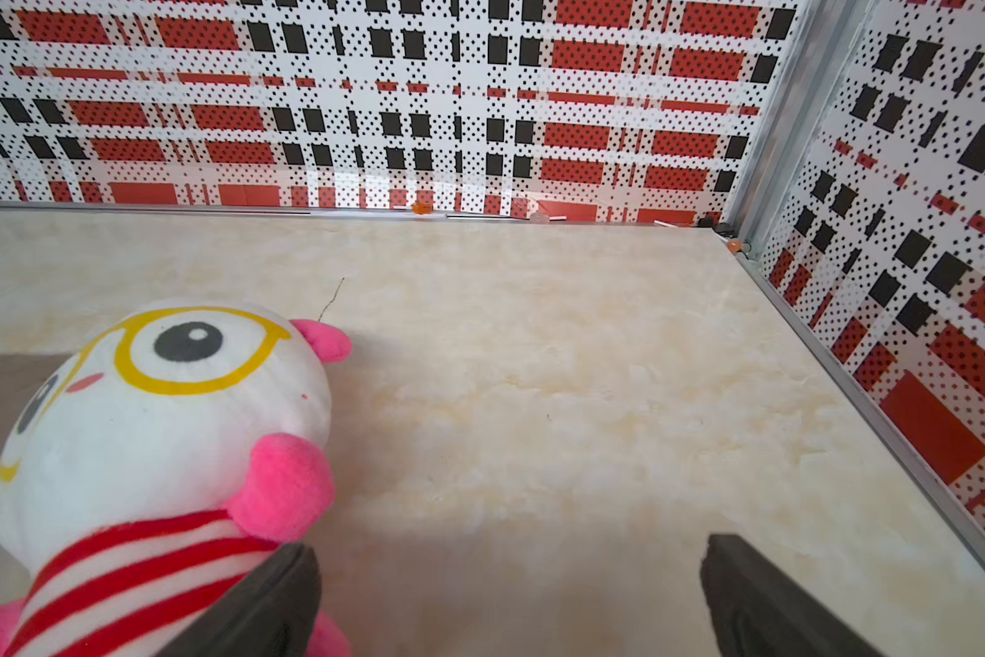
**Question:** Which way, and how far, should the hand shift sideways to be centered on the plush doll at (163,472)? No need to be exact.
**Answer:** left by 4 inches

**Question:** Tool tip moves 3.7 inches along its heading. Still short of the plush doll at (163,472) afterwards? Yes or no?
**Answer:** no

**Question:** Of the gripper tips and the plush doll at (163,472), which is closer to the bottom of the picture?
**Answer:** the gripper tips

